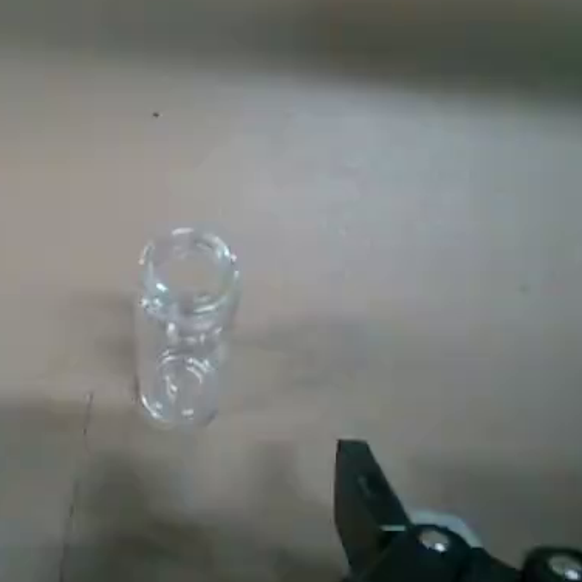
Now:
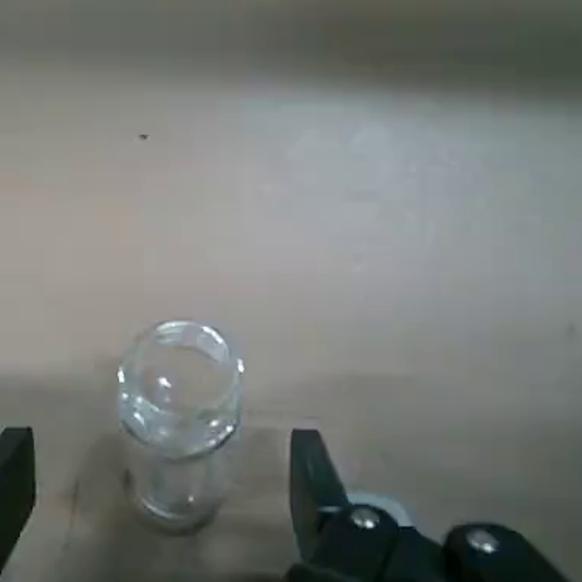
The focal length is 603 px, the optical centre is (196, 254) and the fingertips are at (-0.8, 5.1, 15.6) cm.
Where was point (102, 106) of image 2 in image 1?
[117, 89]
